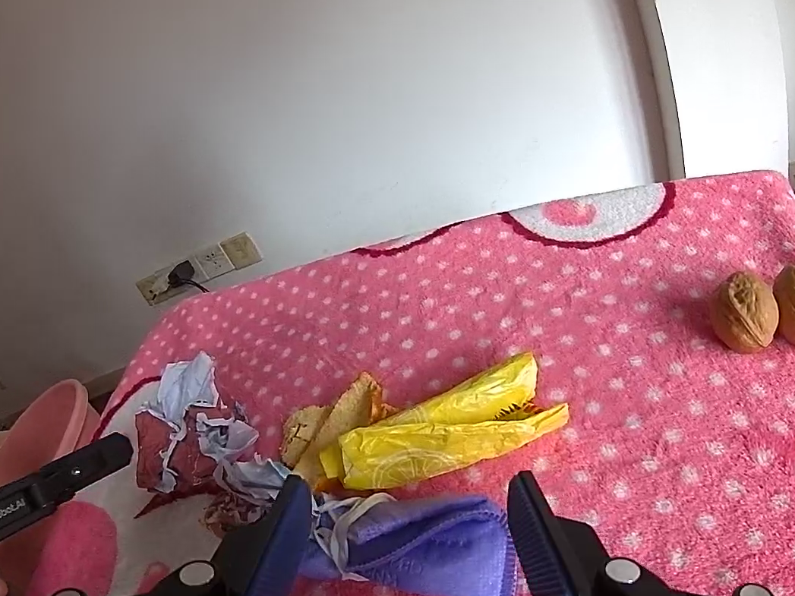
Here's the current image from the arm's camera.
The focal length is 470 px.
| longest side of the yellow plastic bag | 8 cm |
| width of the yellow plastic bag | 3 cm |
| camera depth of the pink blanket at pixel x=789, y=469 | 13 cm |
